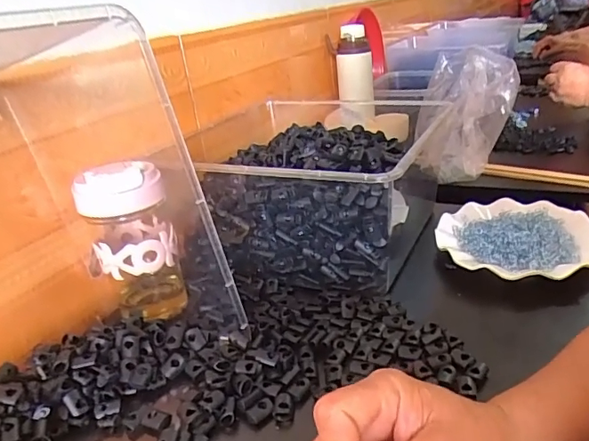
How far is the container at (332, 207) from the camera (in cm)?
59.9
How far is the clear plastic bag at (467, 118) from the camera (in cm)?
77.6
